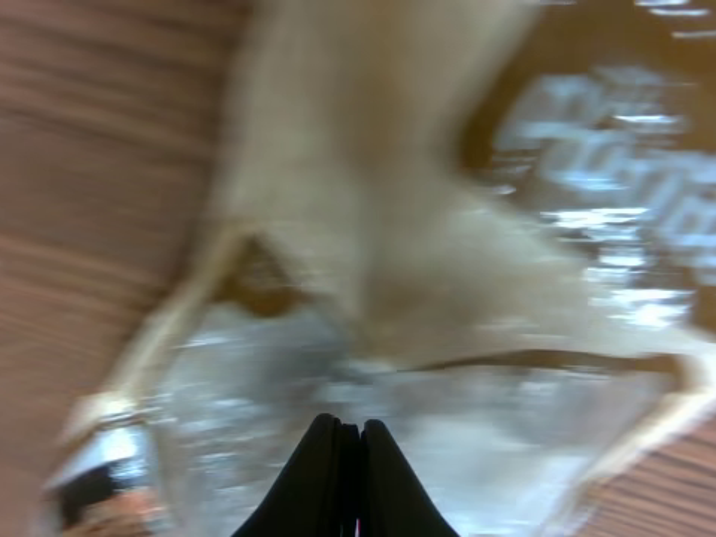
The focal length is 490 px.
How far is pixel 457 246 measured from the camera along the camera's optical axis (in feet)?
0.389

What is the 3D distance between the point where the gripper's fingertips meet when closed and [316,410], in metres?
0.048

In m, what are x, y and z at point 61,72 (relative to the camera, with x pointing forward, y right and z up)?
(0.116, -0.072, 0.048)

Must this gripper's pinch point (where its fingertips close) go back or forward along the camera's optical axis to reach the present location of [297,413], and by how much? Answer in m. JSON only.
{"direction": "forward", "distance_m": 0.048}

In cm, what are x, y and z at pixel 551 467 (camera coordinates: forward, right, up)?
(14.1, 5.6, -5.8)

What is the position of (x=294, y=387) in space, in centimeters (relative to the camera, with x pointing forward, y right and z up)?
(14.0, -1.8, -3.4)

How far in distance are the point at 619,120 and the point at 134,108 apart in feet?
0.361

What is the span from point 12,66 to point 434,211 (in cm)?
11.0

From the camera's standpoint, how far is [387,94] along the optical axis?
0.105m

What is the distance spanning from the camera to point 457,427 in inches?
5.45

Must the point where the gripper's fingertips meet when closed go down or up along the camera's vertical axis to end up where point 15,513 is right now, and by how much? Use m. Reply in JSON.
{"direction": "down", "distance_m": 0.080}

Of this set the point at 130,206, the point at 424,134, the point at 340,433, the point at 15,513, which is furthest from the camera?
the point at 15,513

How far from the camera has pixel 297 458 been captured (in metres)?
0.074

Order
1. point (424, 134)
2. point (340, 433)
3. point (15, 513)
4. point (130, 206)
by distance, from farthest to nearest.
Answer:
point (15, 513)
point (130, 206)
point (424, 134)
point (340, 433)

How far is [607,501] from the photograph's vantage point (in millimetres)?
150

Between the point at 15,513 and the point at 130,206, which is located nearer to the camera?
the point at 130,206

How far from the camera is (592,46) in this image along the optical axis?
0.310 feet

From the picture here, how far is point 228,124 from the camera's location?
115mm

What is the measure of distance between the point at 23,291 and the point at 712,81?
0.623ft

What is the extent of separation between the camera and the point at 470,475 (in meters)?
0.144

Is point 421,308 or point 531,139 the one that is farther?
point 421,308

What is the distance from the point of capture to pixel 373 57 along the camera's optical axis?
0.335 ft

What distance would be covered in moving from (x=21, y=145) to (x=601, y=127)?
144 millimetres

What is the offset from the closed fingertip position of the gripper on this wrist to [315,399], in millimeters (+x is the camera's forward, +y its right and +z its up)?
(45, -10, -4)

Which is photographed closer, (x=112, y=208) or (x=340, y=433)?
(x=340, y=433)

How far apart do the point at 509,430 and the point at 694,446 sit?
5.1 cm
